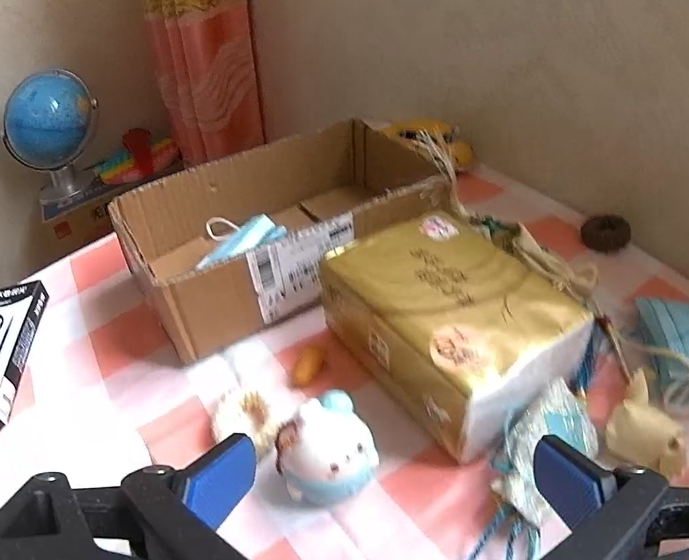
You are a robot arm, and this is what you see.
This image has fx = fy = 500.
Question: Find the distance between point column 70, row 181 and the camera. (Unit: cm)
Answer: 100.1 centimeters

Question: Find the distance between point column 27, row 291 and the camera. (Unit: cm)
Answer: 37.0 centimeters

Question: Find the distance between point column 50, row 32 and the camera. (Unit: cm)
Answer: 90.8 centimeters

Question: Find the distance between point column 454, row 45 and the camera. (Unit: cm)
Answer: 48.1 centimeters

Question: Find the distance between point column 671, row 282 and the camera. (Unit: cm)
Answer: 34.1 centimeters

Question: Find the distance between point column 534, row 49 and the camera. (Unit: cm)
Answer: 40.2 centimeters

